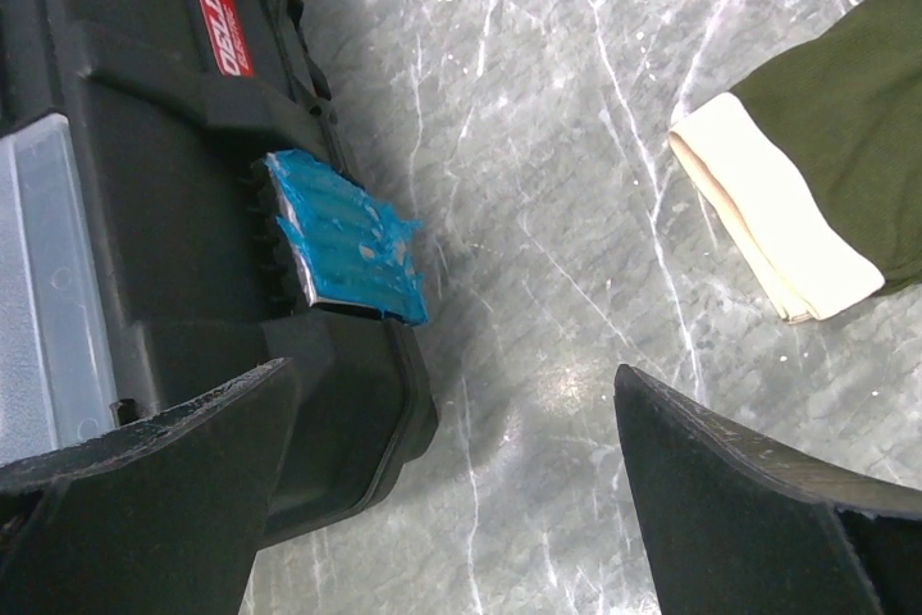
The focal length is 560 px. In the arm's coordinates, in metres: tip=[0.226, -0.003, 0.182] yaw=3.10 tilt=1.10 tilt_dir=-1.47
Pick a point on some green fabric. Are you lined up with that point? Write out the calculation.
Green fabric: at (884, 103)
Going straight down, the gripper lands at: (546, 401)
Offset right in the image ≈ 0.178 m
Offset up in the image ≈ 0.151 m
Image right, in the arm's axes = (cos(yaw), sin(yaw)) = (cos(3.10), sin(3.10)) = (-0.999, 0.042)
Image up, in the arm's axes = (-sin(yaw), cos(yaw)) = (-0.042, -0.999)
Move = offset right · image right + offset up · image up = 0.178 · (-0.999, 0.042) + 0.151 · (-0.042, -0.999) = (-0.184, -0.143) m
Goal = tip + move = (0.226, -0.003) + (-0.184, -0.143) = (0.042, -0.146) m
Distance to move = √((-0.184)² + (-0.143)²) = 0.233 m
Lined up (within 0.02 m)? 0.233 ≥ 0.02, so no
